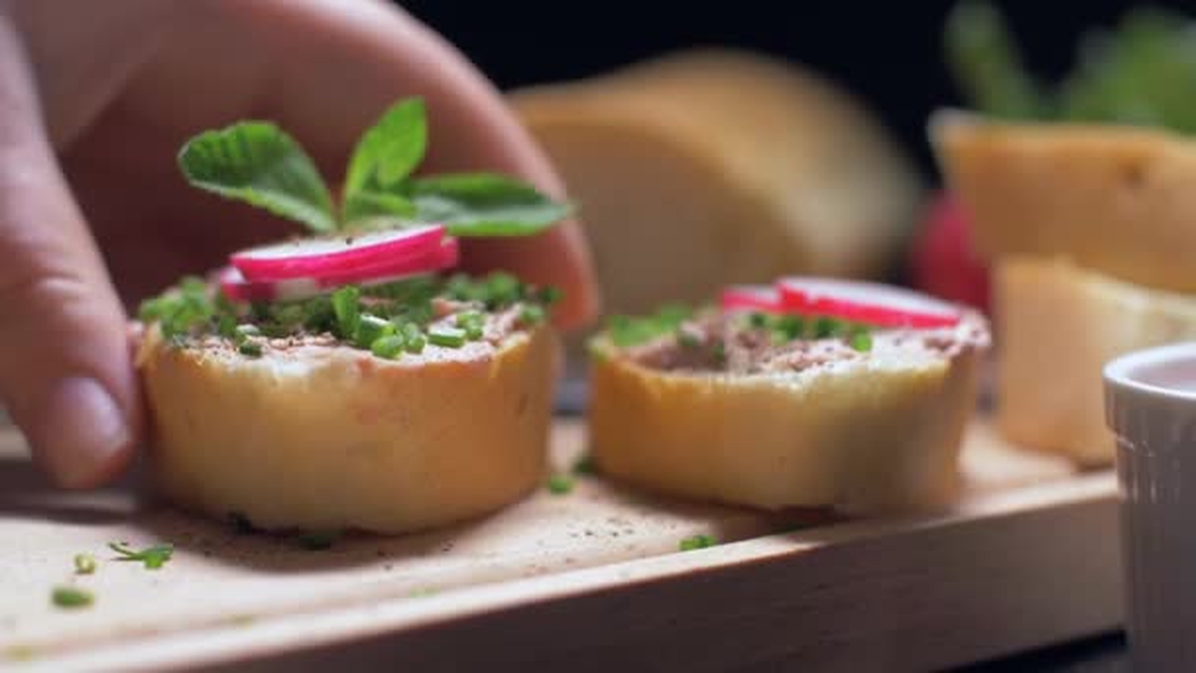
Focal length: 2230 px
Let me know the length of the baguette near 351,428. Measure in millimeters. Roughly is fine. Just the number.
54

Longest visible extent of the green herb sprig near 364,182? Measure in millimeters. Roughly is fine. Just the number.
59

Give me a length estimate for the green leaf garnish near 484,205. Measure in millimeters. Roughly is fine. Just the number.
25

